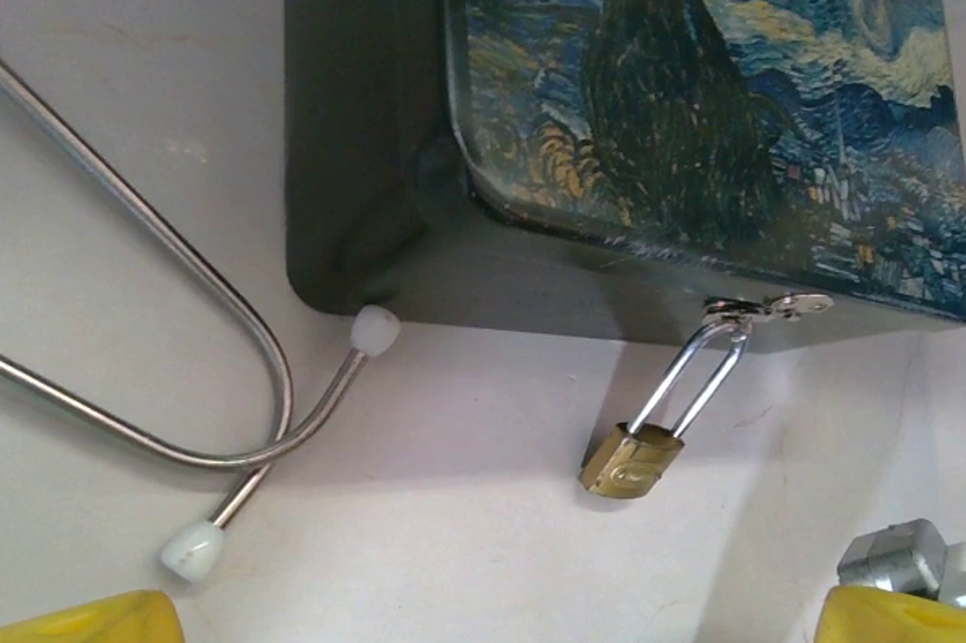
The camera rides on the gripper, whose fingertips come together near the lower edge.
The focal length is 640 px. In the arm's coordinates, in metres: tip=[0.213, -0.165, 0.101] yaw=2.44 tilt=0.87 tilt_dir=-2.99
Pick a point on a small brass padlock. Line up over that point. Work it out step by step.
Small brass padlock: at (631, 457)
Spot straight below the gripper: (287, 568)
Gap right in the image: about 0.105 m
Gap up in the image: about 0.030 m
Image right, in the arm's axes = (cos(yaw), sin(yaw)) = (cos(2.44), sin(2.44)) = (-0.764, 0.645)
Image up, in the arm's axes = (-sin(yaw), cos(yaw)) = (-0.645, -0.764)
Move = gap right * image right + gap up * image up = 0.105 * (-0.764, 0.645) + 0.030 * (-0.645, -0.764) = (-0.100, 0.045) m
New position = tip + move = (0.213, -0.165) + (-0.100, 0.045) = (0.113, -0.120) m
Distance to move = sqrt((-0.100)^2 + 0.045^2) = 0.110 m
Lined up before moving (within 0.02 m)? 0.110 >= 0.02, so no
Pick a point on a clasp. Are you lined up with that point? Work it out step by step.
Clasp: at (757, 306)
Spot straight below the gripper: (287, 568)
Gap right in the image: about 0.107 m
Gap up in the image: about 0.070 m
Image right, in the arm's axes = (cos(yaw), sin(yaw)) = (cos(2.44), sin(2.44)) = (-0.764, 0.645)
Image up, in the arm's axes = (-sin(yaw), cos(yaw)) = (-0.645, -0.764)
Move = gap right * image right + gap up * image up = 0.107 * (-0.764, 0.645) + 0.070 * (-0.645, -0.764) = (-0.127, 0.016) m
New position = tip + move = (0.213, -0.165) + (-0.127, 0.016) = (0.086, -0.149) m
Distance to move = sqrt((-0.127)^2 + 0.016^2) = 0.128 m
Lined up (within 0.02 m)? 0.128 >= 0.02, so no
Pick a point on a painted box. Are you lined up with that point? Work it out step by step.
Painted box: at (697, 143)
Spot straight below the gripper: (287, 568)
Gap right in the image: about 0.058 m
Gap up in the image: about 0.097 m
Image right, in the arm's axes = (cos(yaw), sin(yaw)) = (cos(2.44), sin(2.44)) = (-0.764, 0.645)
Image up, in the arm's axes = (-sin(yaw), cos(yaw)) = (-0.645, -0.764)
Move = gap right * image right + gap up * image up = 0.058 * (-0.764, 0.645) + 0.097 * (-0.645, -0.764) = (-0.107, -0.037) m
New position = tip + move = (0.213, -0.165) + (-0.107, -0.037) = (0.106, -0.202) m
Distance to move = sqrt((-0.107)^2 + (-0.037)^2) = 0.113 m
Lined up (within 0.02 m)? 0.113 >= 0.02, so no
